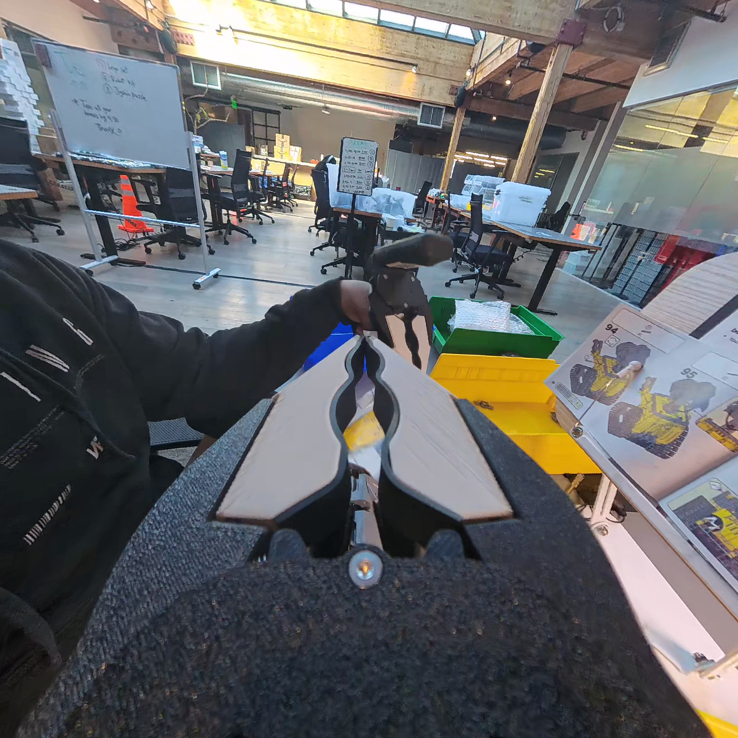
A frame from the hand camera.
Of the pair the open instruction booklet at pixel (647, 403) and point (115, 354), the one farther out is point (115, 354).
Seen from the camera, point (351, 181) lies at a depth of 216.7 cm.
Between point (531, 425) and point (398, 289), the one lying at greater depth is point (531, 425).
